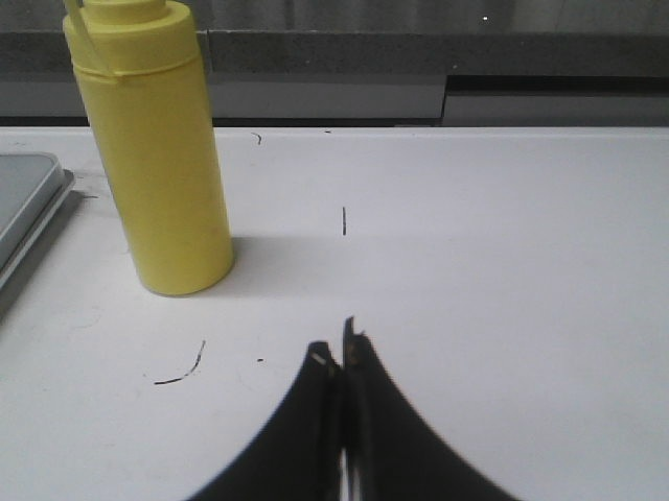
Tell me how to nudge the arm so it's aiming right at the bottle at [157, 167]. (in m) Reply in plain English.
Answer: Slide 0.095 metres to the left and 0.011 metres up.
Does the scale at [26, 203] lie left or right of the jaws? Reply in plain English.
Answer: left
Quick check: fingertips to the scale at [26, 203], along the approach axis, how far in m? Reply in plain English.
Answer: Around 0.234 metres to go.
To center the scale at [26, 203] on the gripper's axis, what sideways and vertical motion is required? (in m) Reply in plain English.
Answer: The alignment correction needed for the scale at [26, 203] in gripper coordinates is 0.208 metres to the left and 0.029 metres down.
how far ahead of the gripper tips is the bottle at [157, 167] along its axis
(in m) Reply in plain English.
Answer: Approx. 0.167 metres.
